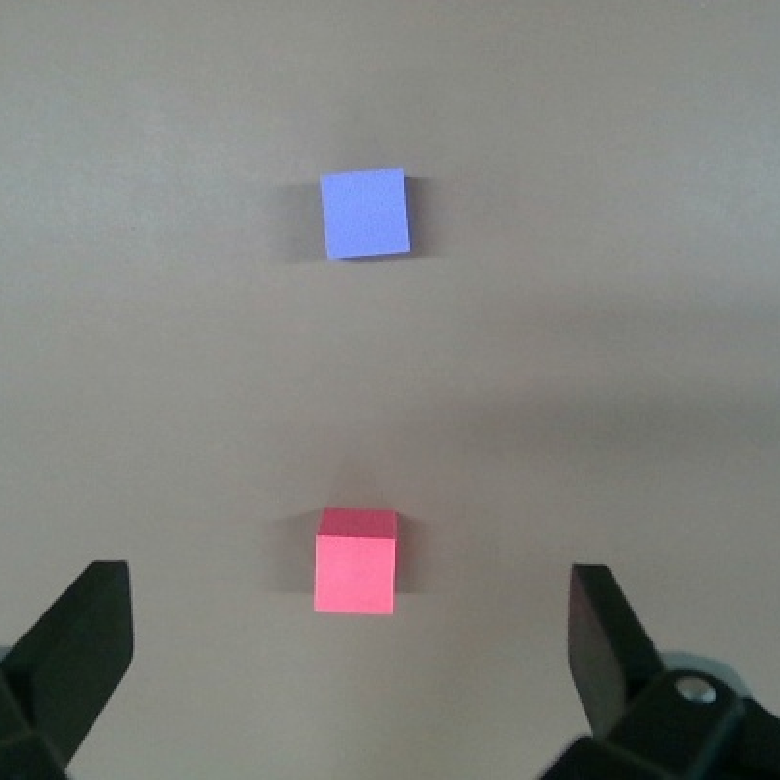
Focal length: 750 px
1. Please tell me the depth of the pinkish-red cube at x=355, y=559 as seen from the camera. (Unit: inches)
22.4 inches.
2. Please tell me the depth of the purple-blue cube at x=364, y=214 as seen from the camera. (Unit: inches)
21.1 inches.
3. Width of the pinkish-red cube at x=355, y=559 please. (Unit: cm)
6.3 centimeters.
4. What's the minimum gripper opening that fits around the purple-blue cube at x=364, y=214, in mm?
67 millimeters.
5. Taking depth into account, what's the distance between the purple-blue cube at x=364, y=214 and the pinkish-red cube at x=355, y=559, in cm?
26.0 centimeters.
